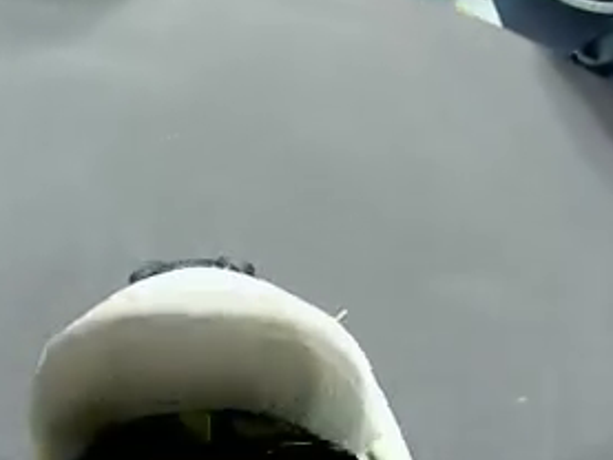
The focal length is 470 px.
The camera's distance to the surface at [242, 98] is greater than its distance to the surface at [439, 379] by 33mm.
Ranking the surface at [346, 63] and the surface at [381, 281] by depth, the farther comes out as the surface at [346, 63].
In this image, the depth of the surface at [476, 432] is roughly 174mm.
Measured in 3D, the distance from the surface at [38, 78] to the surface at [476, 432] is 254mm.
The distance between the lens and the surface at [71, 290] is 154mm.
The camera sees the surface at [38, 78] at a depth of 189mm.
